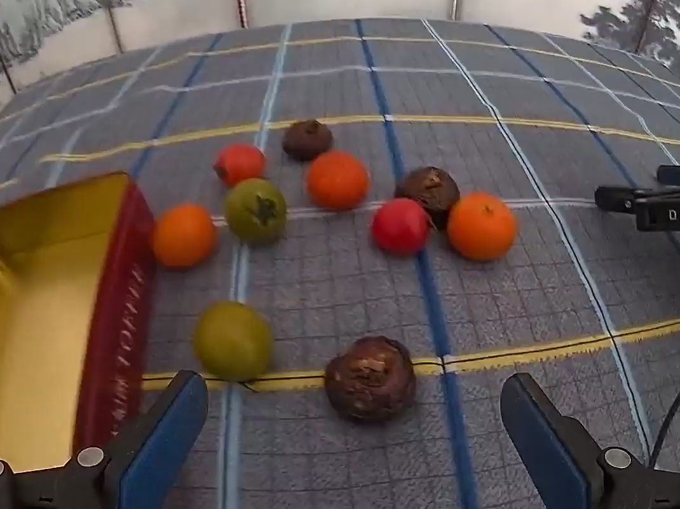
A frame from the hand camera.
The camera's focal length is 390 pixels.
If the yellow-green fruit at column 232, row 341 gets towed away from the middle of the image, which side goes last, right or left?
Right.
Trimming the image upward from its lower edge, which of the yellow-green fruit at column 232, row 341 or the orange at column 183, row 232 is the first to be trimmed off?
The yellow-green fruit.
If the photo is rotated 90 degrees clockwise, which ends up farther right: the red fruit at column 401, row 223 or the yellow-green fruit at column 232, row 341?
The red fruit.
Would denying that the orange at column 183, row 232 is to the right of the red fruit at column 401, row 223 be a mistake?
No.
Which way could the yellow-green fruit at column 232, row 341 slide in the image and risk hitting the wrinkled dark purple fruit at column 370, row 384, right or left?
Right.
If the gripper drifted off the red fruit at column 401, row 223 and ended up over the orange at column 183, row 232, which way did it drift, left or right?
Left.
